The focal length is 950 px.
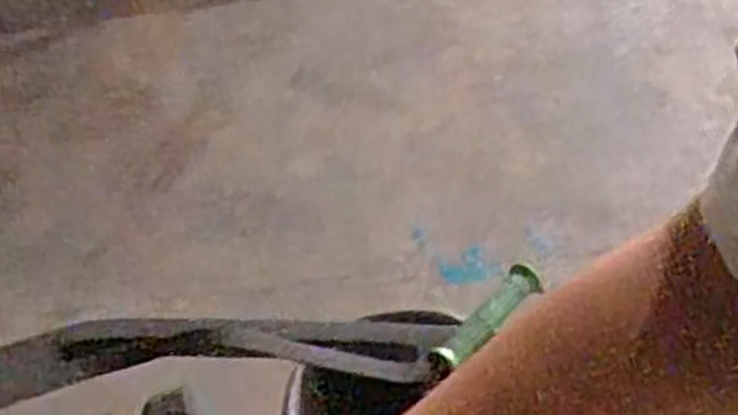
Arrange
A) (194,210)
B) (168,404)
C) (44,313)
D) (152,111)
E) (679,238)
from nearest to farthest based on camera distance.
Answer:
(679,238)
(168,404)
(44,313)
(194,210)
(152,111)

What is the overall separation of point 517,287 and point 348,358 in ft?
0.311

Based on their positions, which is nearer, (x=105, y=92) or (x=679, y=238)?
(x=679, y=238)

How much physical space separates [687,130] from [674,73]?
0.229 metres

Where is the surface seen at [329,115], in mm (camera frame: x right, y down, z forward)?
(-79, -184, 1906)

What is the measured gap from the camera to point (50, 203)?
5.488 ft

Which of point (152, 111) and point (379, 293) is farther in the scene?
point (152, 111)

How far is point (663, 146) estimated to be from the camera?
173.3cm

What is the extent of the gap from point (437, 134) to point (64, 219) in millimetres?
717

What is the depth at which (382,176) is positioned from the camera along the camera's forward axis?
5.872ft

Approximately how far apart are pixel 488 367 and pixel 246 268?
4.122ft

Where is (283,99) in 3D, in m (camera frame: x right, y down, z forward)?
(-0.176, -0.221, 1.942)

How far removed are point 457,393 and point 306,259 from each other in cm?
126.8

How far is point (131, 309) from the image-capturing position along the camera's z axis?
159.6 centimetres

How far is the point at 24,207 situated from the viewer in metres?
1.661

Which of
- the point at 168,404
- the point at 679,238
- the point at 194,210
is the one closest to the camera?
the point at 679,238

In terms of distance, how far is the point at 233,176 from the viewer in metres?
1.778

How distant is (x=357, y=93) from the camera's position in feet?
6.386

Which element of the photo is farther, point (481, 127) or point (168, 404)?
point (481, 127)

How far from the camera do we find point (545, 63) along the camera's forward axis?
2005mm

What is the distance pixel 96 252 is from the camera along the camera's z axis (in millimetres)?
1618

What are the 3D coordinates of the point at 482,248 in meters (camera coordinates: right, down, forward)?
(0.196, 0.071, 1.641)

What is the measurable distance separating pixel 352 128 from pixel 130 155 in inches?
17.03
